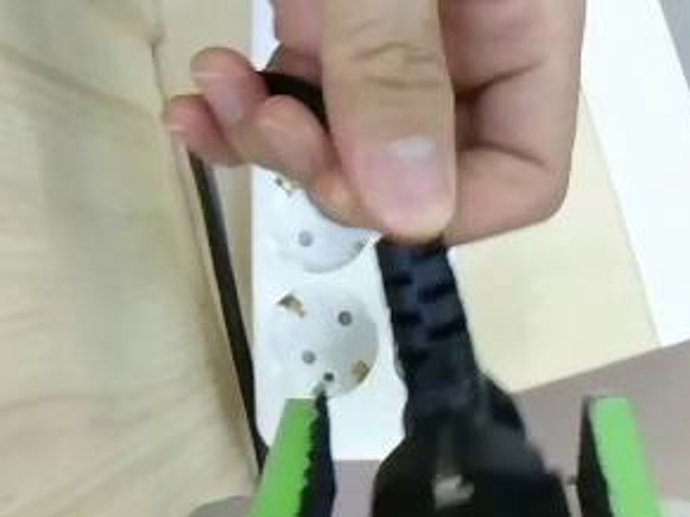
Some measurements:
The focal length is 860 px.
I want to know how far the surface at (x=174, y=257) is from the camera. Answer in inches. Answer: 11.8 inches
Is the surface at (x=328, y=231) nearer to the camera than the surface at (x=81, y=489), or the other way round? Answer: the surface at (x=81, y=489)
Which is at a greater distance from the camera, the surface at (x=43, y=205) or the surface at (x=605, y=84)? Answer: the surface at (x=605, y=84)
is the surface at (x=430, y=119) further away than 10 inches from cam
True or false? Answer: false
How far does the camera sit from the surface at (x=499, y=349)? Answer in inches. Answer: 12.5 inches
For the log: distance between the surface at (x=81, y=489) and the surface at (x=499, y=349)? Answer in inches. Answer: 7.0 inches
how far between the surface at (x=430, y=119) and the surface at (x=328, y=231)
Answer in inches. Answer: 5.9 inches
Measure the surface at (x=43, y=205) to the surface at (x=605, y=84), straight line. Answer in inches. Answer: 8.3 inches
